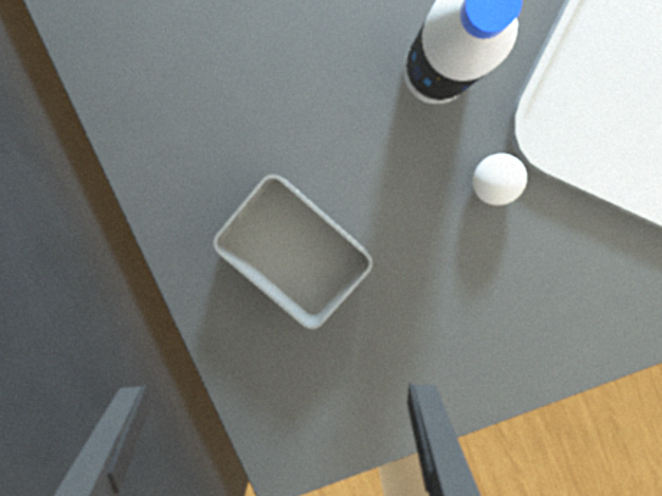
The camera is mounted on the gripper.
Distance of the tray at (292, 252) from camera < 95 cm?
Yep
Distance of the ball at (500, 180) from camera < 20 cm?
Nope
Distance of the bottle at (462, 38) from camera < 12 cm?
Nope
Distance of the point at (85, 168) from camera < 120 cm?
Yep
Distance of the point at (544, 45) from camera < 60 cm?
Yep
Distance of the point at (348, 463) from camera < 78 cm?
Yep
